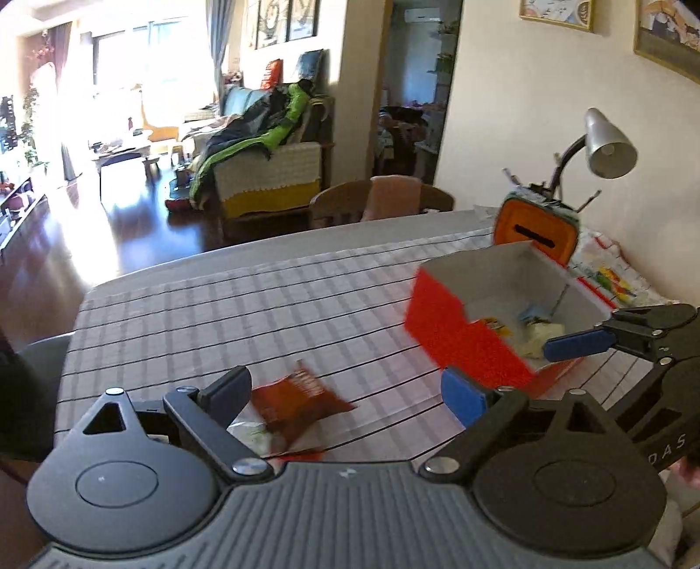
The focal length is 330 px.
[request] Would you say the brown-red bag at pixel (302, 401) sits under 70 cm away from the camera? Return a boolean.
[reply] true
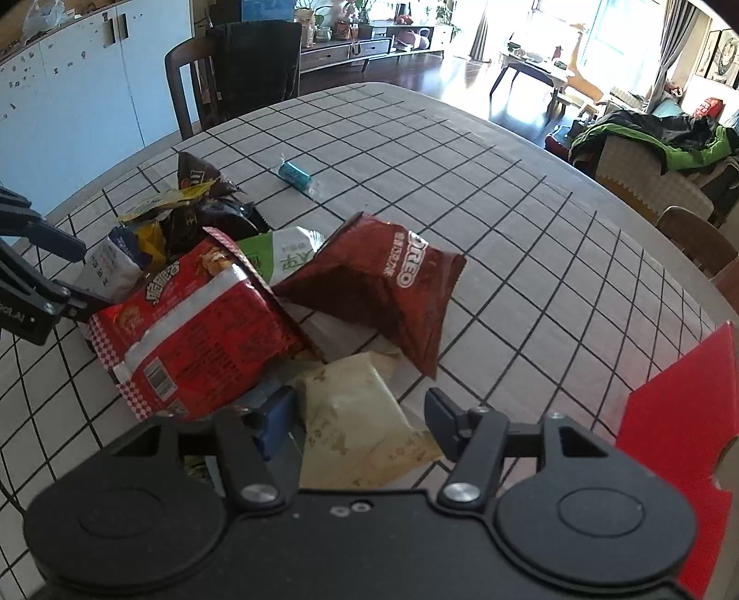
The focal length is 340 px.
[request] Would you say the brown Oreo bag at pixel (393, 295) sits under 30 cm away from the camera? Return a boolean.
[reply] true
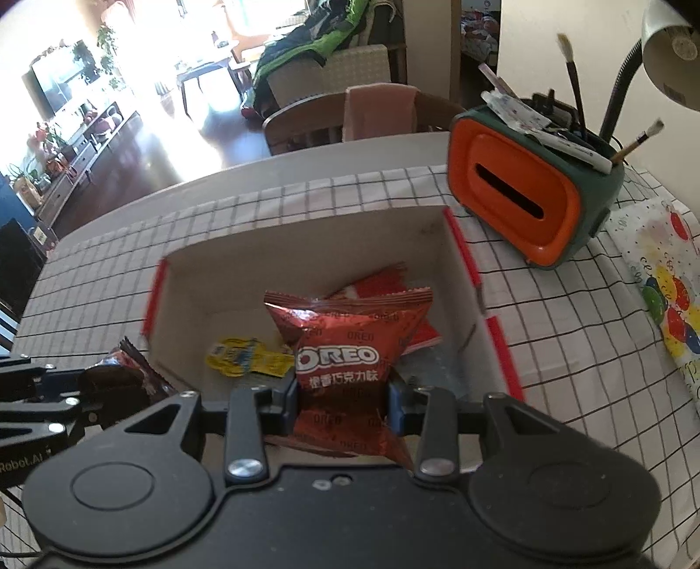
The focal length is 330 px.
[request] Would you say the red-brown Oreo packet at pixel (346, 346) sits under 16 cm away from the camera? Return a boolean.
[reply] true
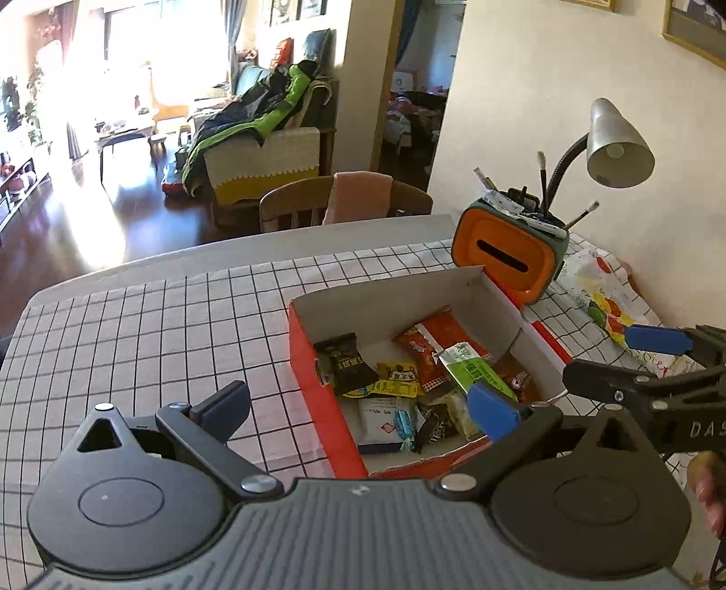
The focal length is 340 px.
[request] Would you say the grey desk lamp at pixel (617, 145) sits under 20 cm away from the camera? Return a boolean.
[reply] false
